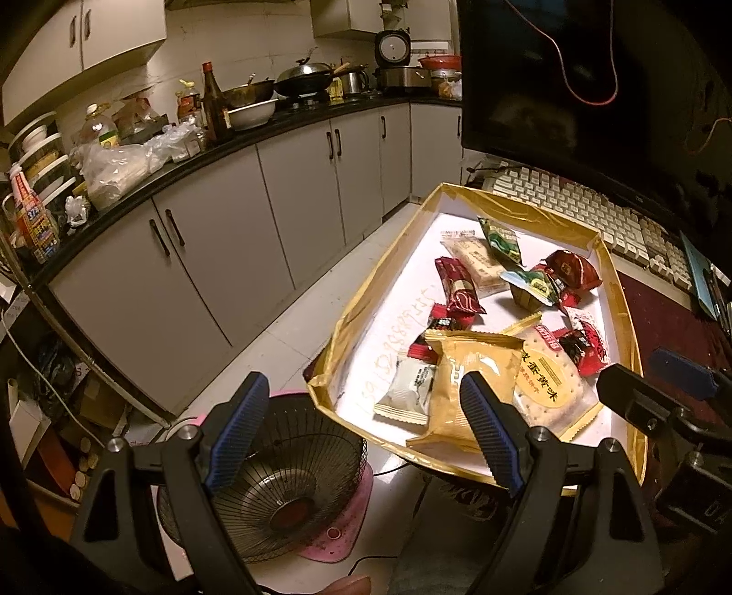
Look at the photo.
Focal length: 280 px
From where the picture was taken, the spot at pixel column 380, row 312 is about 9.1 in away.
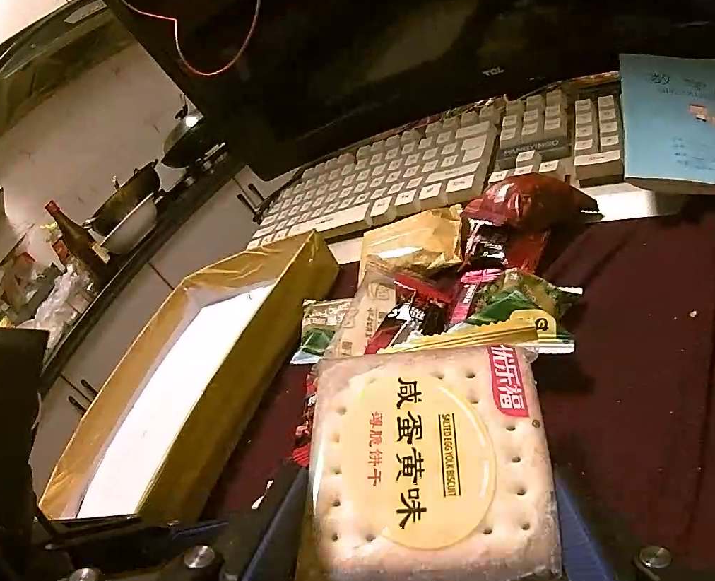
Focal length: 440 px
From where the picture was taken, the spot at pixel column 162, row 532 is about 6.2 in away.
